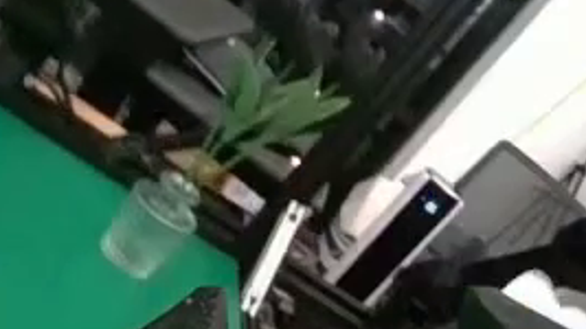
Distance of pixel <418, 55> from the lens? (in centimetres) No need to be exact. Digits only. 85
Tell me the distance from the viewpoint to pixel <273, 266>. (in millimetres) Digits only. 887
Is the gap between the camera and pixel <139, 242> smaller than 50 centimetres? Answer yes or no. No
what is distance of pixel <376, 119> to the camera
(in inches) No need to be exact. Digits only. 35
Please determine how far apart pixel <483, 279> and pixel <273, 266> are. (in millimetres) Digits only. 268
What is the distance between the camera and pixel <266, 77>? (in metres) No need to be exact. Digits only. 0.61
